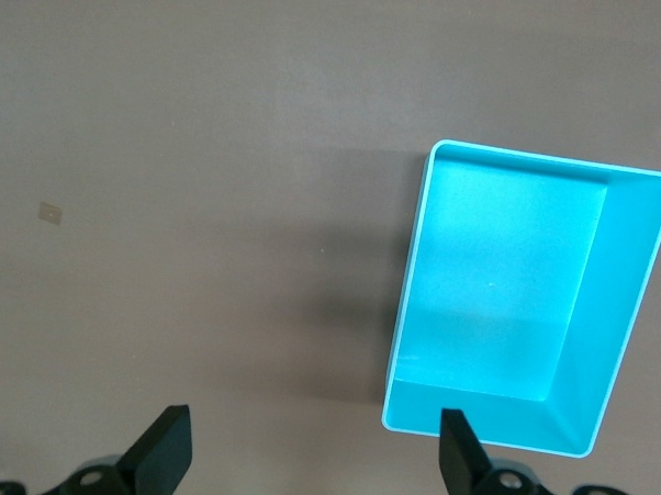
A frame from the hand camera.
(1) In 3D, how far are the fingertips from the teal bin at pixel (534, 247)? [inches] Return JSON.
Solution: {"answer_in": 17.3}
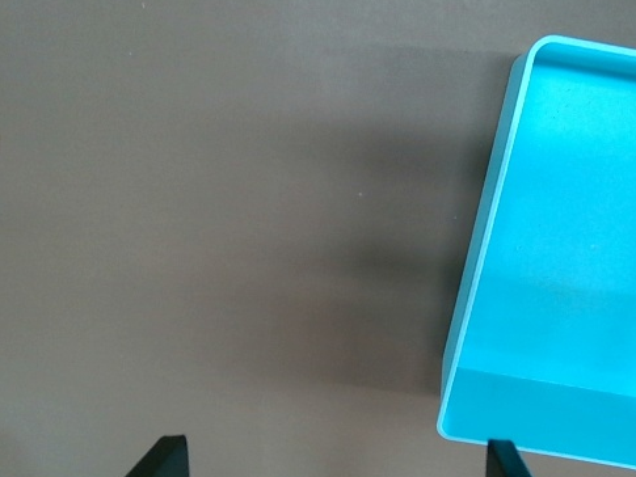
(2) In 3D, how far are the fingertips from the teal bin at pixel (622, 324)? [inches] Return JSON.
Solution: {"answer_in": 16.1}
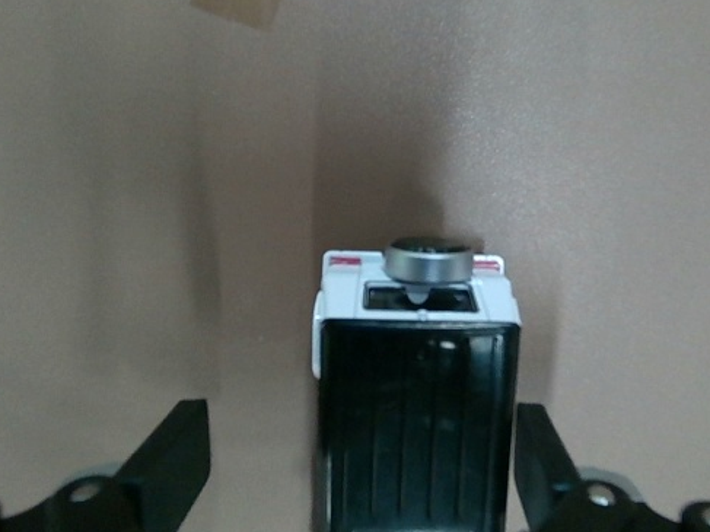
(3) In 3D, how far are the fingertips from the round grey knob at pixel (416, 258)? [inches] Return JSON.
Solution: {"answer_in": 2.5}
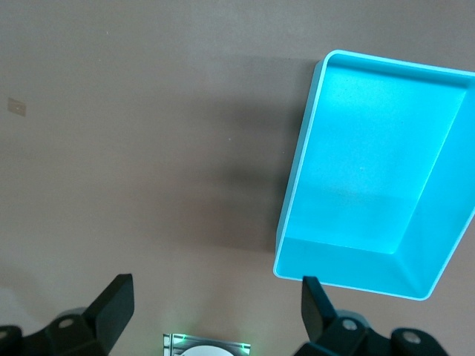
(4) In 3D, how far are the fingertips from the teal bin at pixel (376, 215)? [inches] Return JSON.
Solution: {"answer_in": 16.1}
